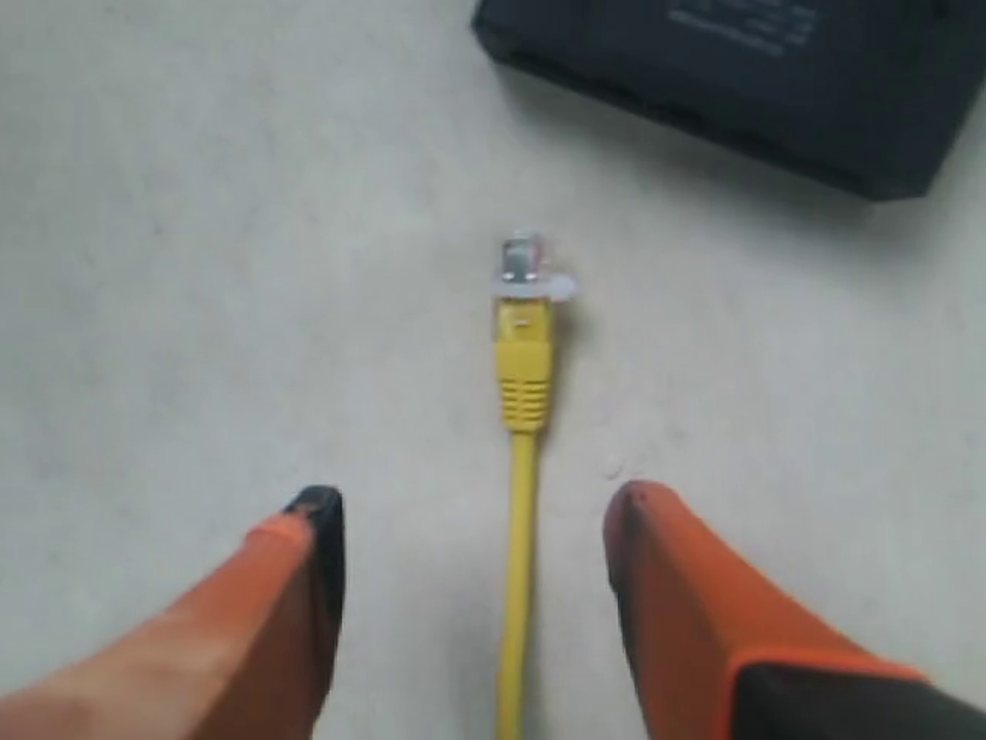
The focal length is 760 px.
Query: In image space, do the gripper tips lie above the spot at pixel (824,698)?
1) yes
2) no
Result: 1
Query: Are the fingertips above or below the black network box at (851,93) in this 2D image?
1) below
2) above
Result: 1
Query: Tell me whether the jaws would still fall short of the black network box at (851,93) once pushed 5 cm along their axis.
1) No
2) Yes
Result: 1
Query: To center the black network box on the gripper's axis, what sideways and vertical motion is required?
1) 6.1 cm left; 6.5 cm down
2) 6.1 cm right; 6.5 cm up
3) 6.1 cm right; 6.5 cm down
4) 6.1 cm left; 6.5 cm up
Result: 2
